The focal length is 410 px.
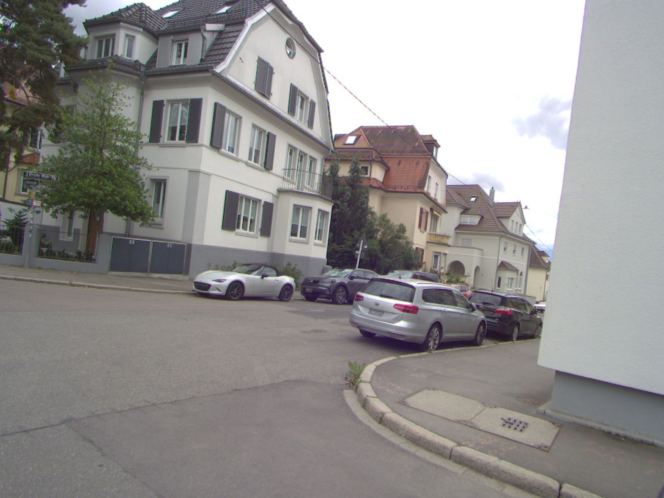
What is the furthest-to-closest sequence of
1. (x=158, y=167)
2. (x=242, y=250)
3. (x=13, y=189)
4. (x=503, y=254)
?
(x=503, y=254) → (x=13, y=189) → (x=242, y=250) → (x=158, y=167)

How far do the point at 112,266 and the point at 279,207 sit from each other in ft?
30.0

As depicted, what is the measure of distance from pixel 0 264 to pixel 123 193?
14.0ft

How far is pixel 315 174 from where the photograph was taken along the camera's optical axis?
25.5m

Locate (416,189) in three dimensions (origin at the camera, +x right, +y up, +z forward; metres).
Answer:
(6.97, 4.64, 33.31)

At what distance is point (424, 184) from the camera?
110 ft

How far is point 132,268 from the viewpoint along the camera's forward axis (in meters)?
15.5

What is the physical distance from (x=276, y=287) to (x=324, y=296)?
8.06 feet

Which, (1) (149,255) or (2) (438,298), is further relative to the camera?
(1) (149,255)

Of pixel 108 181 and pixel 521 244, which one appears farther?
pixel 521 244

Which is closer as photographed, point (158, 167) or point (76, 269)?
point (76, 269)

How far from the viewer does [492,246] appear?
49973mm

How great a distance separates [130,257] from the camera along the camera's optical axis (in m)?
15.5

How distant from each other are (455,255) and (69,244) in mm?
41572

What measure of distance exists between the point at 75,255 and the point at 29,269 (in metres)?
4.49

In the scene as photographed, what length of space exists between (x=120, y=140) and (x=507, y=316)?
14.3m

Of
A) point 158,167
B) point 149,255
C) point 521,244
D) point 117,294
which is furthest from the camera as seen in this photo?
point 521,244

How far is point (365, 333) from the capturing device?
933 cm

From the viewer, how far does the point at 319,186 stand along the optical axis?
26.0 m

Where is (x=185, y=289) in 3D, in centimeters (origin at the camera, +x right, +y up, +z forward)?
(-503, -136, 1448)

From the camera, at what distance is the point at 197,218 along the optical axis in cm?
1731

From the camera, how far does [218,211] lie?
18391 mm

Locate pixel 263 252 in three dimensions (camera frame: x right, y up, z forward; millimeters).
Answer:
(-3465, -182, 21416)
